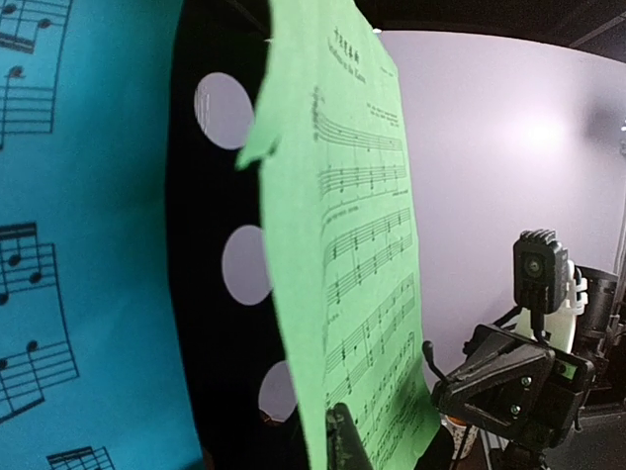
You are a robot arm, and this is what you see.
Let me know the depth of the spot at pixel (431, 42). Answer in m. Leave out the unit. 0.579
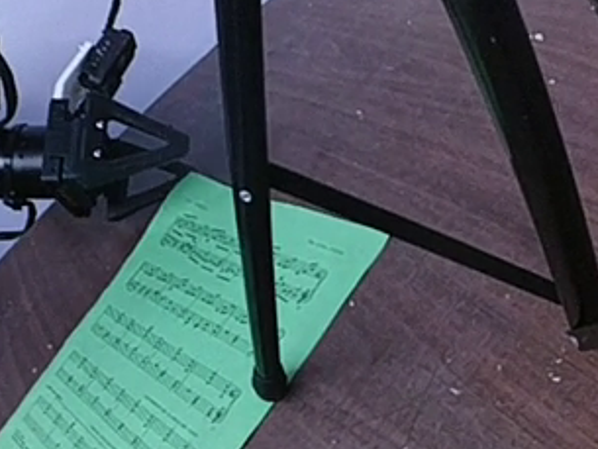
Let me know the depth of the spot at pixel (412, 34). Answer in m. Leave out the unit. 0.519
